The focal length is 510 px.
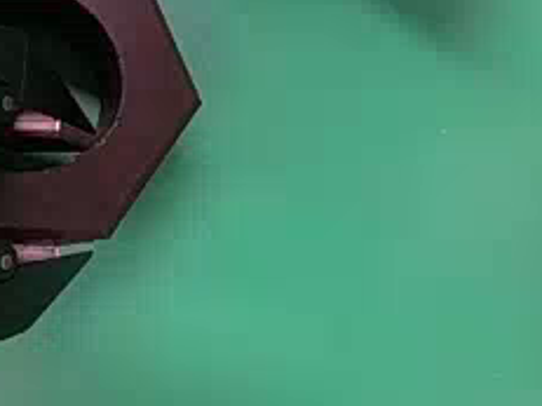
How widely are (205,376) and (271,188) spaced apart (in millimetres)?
78

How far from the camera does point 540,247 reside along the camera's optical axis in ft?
0.904

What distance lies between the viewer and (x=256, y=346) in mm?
208

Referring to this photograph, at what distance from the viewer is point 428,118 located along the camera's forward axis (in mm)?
238

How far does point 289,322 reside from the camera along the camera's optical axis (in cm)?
21.3

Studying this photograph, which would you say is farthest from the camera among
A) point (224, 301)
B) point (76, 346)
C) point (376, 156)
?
point (376, 156)

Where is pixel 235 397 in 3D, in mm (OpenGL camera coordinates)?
(-14, -78, -205)

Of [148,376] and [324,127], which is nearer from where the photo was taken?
[148,376]

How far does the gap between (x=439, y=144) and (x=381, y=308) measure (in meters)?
0.084

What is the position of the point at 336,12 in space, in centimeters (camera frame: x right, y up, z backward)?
(2.9, 8.3, -21.6)

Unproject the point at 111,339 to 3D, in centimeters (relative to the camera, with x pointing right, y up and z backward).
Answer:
(-5.6, -4.8, -18.4)

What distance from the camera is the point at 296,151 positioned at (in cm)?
21.1

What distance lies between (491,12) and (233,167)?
0.532ft

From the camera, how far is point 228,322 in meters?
0.202

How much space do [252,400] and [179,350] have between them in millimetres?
39

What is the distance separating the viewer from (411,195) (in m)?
0.237

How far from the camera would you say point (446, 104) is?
243 millimetres

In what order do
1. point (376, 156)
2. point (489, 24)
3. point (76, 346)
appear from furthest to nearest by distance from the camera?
point (489, 24)
point (376, 156)
point (76, 346)

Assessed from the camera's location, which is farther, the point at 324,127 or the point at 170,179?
the point at 324,127

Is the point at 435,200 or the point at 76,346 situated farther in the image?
the point at 435,200

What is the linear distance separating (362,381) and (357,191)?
0.284 feet

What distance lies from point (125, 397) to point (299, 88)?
0.136 m

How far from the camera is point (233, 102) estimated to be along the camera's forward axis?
0.199 meters
